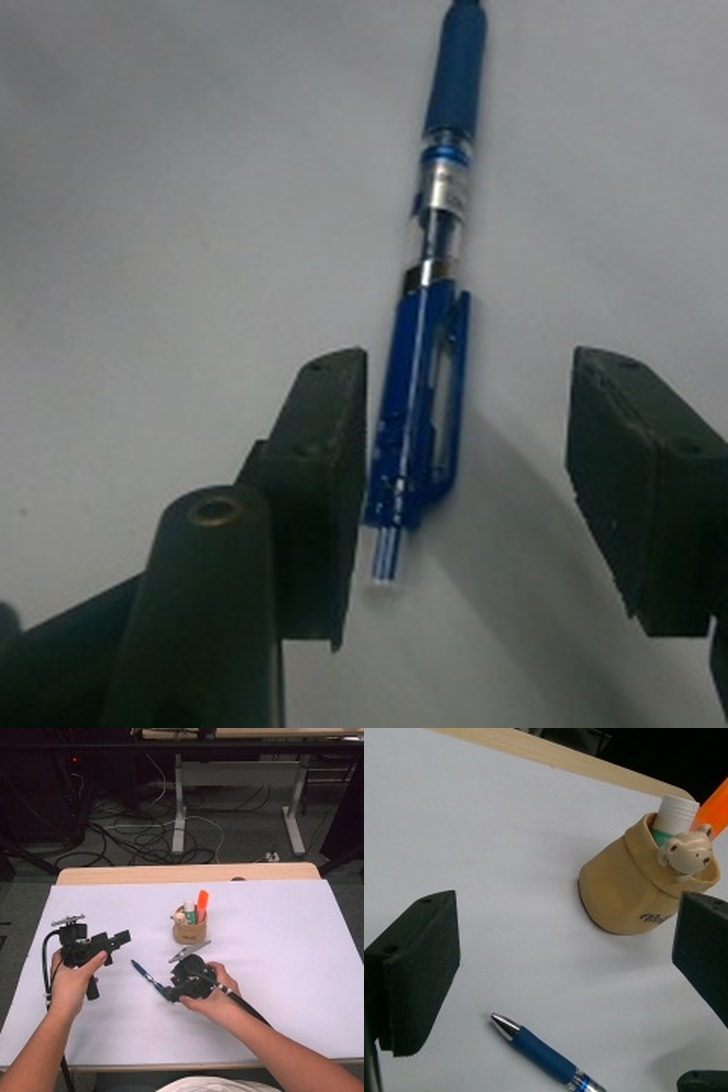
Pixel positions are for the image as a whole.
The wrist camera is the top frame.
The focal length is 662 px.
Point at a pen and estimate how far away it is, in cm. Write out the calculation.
Location: (423, 371)
Edges: (400, 288), (470, 296)
Size in pixels = √((470 − 400)² + (296 − 288)²) = 70 px
Physical size ≈ 1.4 cm
Distance from the camera = focal length × physical size / size in pixels = 662 × 1.4 / 70 = 13.2 cm
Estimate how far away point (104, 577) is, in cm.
13.0
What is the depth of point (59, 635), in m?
0.057
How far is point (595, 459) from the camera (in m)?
0.086
